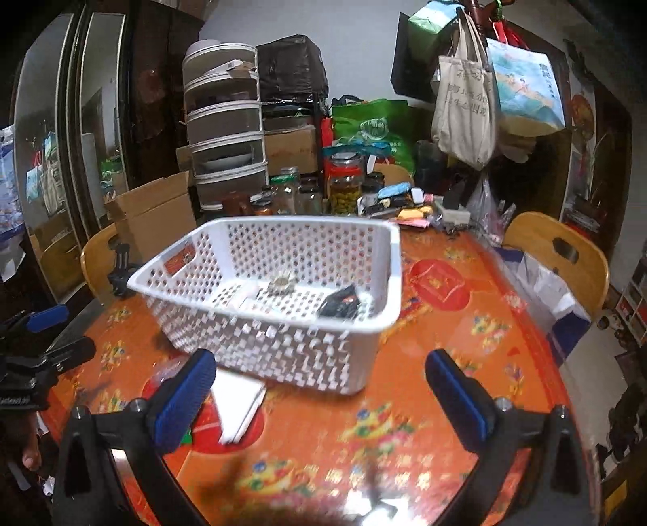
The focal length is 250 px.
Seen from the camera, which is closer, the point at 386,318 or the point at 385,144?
the point at 386,318

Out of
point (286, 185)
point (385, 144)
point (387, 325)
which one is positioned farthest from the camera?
point (385, 144)

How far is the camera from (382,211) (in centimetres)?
62.7

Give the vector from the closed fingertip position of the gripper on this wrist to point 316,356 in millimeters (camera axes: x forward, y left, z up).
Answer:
(69, 4, -28)

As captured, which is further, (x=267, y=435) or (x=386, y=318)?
(x=267, y=435)

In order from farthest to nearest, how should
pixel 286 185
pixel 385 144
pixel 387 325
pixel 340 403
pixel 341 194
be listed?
pixel 385 144 > pixel 341 194 > pixel 286 185 > pixel 340 403 > pixel 387 325

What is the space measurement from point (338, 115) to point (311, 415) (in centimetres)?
121.7

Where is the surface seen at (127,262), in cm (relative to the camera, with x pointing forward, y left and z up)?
(41.7, 41.5, 3.3)

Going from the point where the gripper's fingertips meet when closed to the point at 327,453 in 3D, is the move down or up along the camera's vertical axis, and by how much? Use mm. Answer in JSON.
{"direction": "down", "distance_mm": 130}

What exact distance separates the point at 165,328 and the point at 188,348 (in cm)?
3.9

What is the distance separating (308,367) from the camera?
8.41 inches

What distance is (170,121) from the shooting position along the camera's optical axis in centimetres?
94.6

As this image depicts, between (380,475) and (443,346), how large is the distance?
0.610 ft

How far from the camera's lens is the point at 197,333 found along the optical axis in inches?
9.12

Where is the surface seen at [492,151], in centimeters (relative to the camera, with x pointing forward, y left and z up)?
(59.4, -56.7, 41.8)

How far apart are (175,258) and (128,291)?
0.233 m

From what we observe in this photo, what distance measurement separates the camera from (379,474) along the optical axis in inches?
6.65

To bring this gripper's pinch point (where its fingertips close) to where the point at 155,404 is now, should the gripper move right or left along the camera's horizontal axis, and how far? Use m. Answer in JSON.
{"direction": "left", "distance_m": 0.057}

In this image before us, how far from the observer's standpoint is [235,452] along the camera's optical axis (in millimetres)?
192

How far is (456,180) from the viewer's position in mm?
936

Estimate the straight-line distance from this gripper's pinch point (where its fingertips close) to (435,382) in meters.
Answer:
0.061

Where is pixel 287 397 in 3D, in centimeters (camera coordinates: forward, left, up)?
(25.1, 3.7, -13.1)

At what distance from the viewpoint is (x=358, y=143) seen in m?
0.973

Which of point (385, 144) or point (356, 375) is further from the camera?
point (385, 144)

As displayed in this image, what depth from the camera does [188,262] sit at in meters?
0.340

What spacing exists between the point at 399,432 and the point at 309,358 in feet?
0.403

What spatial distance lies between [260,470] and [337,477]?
7.2 cm
